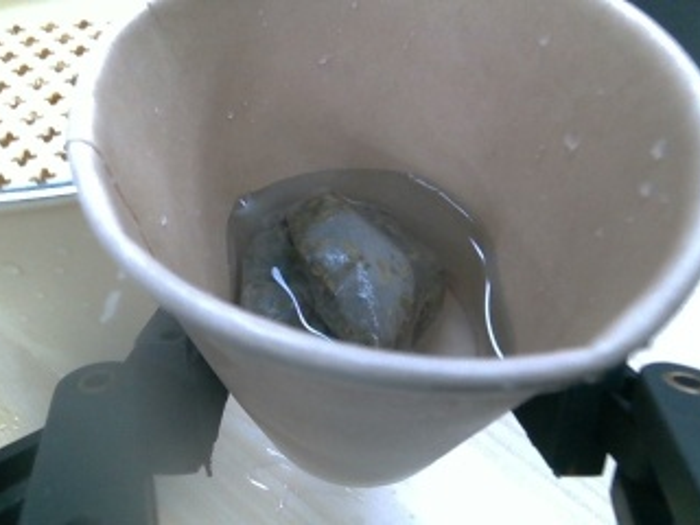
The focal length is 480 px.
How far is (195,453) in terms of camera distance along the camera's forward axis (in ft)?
0.251

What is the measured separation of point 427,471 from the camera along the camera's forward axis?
19.5 centimetres

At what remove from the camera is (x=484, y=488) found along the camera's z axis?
0.193 meters

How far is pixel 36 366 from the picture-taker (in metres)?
0.202

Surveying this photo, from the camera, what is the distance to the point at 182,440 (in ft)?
0.245

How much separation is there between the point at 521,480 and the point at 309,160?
0.163 m

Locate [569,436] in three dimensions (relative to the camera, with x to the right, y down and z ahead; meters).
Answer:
(0.033, 0.026, 0.074)

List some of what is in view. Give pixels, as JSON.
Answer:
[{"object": "cup", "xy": [401, 219]}, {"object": "wet tea bag", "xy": [346, 267]}]

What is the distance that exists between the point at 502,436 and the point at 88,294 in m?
0.170

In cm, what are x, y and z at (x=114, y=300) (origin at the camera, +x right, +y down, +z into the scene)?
(-7.0, 1.1, 13.6)

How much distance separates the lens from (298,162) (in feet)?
0.345

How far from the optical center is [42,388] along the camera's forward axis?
0.645 ft

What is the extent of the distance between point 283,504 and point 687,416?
156mm

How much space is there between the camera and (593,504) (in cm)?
19.3

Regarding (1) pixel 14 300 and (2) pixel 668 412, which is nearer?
(2) pixel 668 412

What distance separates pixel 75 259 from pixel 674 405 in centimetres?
12.5
